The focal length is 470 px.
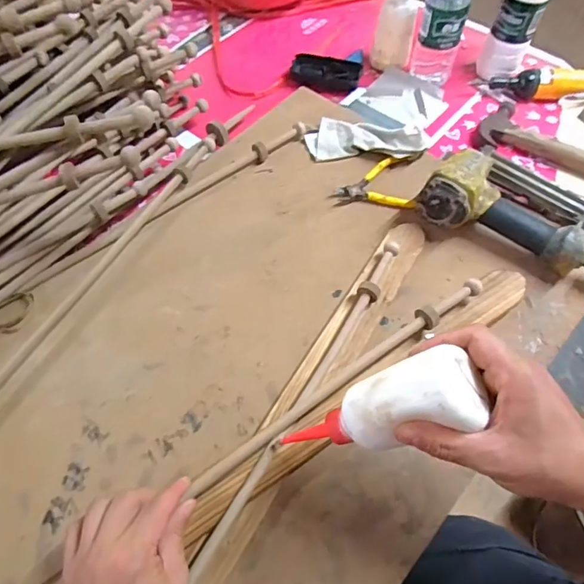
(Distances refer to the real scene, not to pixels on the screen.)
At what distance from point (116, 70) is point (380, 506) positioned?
1.911 feet

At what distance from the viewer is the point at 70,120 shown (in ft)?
1.469

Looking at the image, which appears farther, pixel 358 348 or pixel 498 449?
pixel 358 348

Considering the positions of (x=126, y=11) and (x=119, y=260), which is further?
(x=126, y=11)

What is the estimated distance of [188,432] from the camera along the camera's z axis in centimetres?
45.5

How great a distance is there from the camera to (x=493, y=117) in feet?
2.340

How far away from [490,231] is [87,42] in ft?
1.799

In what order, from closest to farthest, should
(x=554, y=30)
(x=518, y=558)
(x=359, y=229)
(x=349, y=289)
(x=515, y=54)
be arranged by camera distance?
(x=518, y=558)
(x=349, y=289)
(x=359, y=229)
(x=515, y=54)
(x=554, y=30)

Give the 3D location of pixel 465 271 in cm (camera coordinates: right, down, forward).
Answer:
(20.4, -2.1, 57.0)

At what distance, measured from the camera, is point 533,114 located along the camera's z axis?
739 mm

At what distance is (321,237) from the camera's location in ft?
1.971

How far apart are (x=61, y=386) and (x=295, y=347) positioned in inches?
9.93

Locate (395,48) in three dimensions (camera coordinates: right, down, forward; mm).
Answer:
(155, -363, 770)

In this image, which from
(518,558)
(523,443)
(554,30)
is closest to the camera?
(523,443)

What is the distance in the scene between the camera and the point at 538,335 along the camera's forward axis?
531mm

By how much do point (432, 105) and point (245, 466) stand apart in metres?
0.603

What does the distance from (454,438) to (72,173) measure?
41.1cm

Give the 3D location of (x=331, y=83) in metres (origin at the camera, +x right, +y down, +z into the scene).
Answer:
(0.058, -0.309, 0.757)

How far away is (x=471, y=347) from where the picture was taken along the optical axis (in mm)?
335

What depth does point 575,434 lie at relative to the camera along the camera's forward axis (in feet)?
0.997

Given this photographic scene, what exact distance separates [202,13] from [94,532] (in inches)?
33.74

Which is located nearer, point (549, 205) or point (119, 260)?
point (119, 260)

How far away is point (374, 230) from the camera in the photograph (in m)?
0.605
